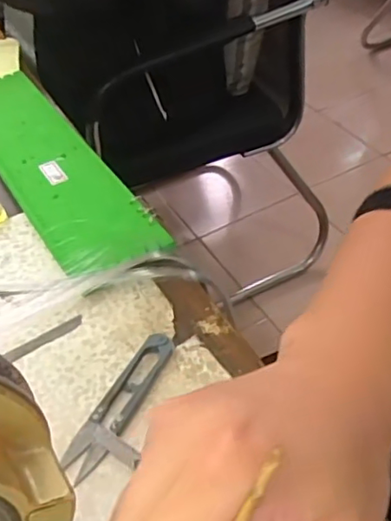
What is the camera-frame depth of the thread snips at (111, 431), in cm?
35.1
